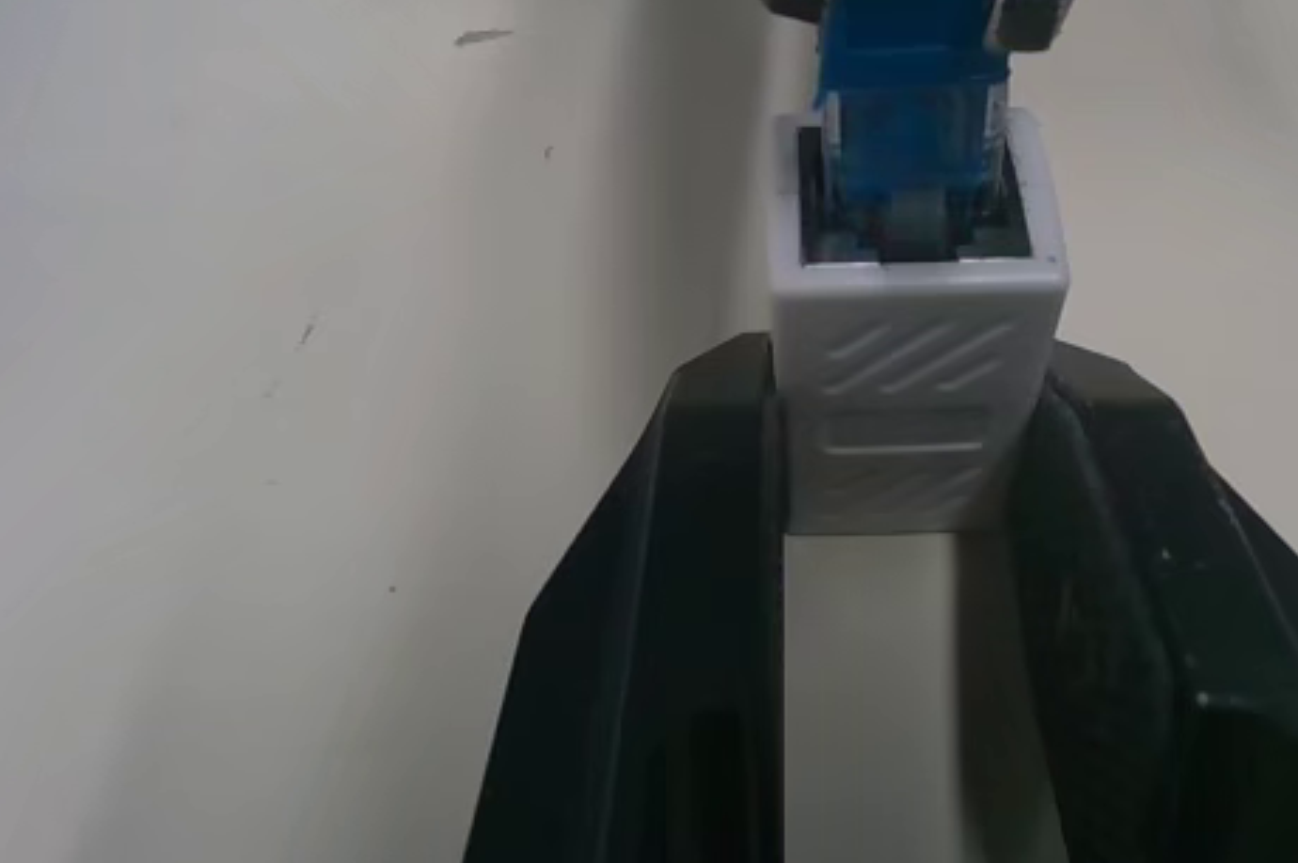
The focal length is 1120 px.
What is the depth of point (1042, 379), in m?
0.08
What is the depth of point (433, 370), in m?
0.11
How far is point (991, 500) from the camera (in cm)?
9.1
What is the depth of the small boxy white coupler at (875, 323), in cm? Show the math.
Physical size ≈ 1.9 cm
Opposite edges: (773, 326), (1055, 319)
Size in the image = √((1055 − 773)² + (326 − 319)²) = 282 px
Depth = focal length × physical size ÷ size in the image = 1120 × 1.9 ÷ 282 = 7.5 cm
